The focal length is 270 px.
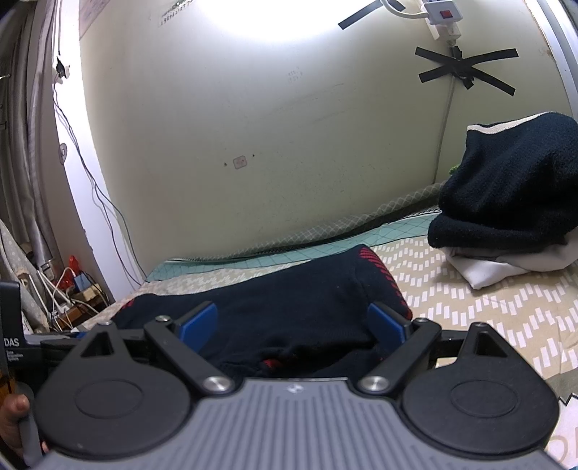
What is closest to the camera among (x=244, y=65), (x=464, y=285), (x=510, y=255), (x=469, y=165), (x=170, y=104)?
(x=510, y=255)

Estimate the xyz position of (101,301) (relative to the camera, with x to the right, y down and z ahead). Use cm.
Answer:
(-67.3, 20.7, 72.7)

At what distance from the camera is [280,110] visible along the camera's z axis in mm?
526

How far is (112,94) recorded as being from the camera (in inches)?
26.19

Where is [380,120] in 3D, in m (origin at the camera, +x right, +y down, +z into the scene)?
(0.162, -0.234, 0.468)

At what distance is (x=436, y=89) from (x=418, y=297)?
1.376ft

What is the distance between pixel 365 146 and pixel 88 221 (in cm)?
91.7

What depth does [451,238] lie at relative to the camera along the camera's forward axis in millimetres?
226

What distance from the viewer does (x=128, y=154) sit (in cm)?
72.0

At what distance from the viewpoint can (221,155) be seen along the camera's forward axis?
0.609 metres

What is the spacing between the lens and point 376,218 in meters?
0.498

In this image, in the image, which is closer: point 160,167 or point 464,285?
point 464,285

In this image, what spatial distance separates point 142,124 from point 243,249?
1.642ft

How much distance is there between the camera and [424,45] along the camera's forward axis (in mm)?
375

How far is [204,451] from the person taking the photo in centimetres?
3.4

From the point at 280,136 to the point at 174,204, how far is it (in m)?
0.379

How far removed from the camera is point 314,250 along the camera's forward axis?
509 mm

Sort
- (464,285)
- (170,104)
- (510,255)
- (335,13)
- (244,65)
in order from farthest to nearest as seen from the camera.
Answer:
(170,104)
(244,65)
(335,13)
(464,285)
(510,255)

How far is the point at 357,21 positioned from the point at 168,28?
53.1 cm

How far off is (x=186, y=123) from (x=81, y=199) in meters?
0.521

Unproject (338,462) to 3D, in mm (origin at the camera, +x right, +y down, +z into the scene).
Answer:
(7, 37, 33)

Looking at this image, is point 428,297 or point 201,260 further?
point 201,260
